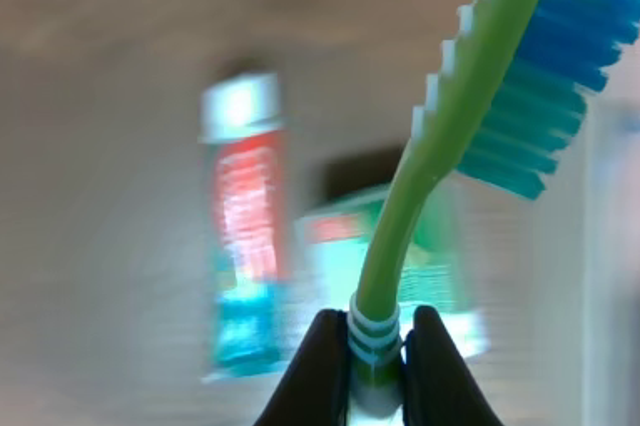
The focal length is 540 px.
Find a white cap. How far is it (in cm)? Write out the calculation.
Location: (241, 101)
Edges: (203, 110), (277, 101)
Size in the image = sqrt((277 - 203)**2 + (110 - 101)**2) = 75 px
Physical size ~ 3.4 cm
Depth = focal length * physical size / size in the image = 540 * 3.4 / 75 = 24.5 cm
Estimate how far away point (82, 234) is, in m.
0.250
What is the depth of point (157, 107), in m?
0.245
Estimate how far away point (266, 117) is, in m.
0.250
